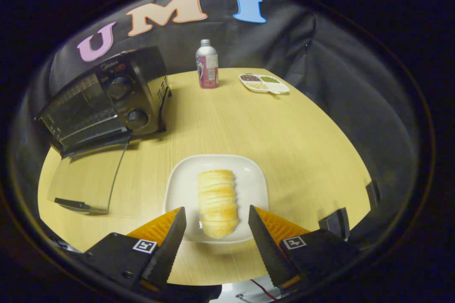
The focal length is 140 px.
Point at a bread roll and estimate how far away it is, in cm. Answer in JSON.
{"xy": [218, 202], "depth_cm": 16.4}
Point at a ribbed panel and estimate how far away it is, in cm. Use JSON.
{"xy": [156, 227], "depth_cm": 9.3}
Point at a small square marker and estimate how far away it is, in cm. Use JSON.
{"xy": [144, 245], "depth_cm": 5.9}
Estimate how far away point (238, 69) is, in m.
0.532
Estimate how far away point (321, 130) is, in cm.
26.9
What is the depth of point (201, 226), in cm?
16.3
